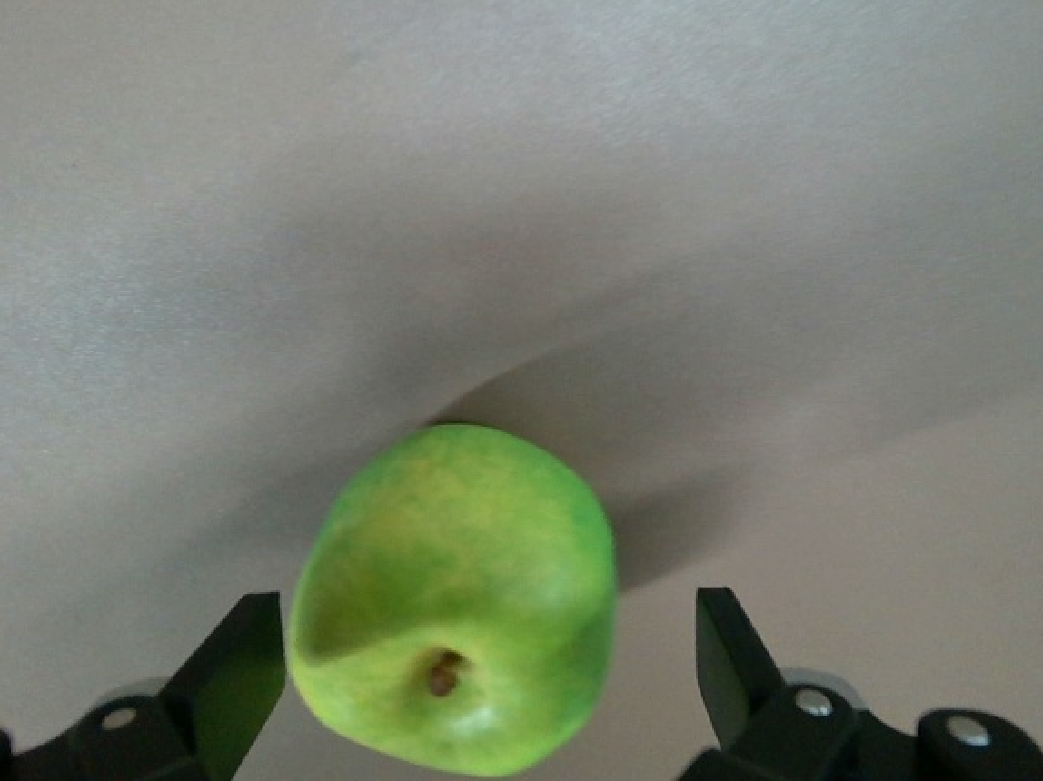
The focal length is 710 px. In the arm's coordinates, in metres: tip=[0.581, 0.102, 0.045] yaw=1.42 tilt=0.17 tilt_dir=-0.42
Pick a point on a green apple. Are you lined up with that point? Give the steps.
Green apple: pixel (456, 596)
Where the gripper would land: (490, 603)
Offset right in the image ≈ -0.005 m
Offset up in the image ≈ 0.014 m
Image right, in the arm's axes = (cos(yaw), sin(yaw)) = (cos(1.42), sin(1.42)) = (0.150, 0.989)
Image up, in the arm's axes = (-sin(yaw), cos(yaw)) = (-0.989, 0.150)
Move = offset right * image right + offset up * image up = -0.005 * (0.150, 0.989) + 0.014 * (-0.989, 0.150) = (-0.015, -0.003) m
Goal = tip + move = (0.581, 0.102) + (-0.015, -0.003) = (0.566, 0.099) m
Length of the move = sqrt((-0.015)^2 + (-0.003)^2) = 0.015 m
Lined up (within 0.02 m)? 0.015 < 0.02, so yes
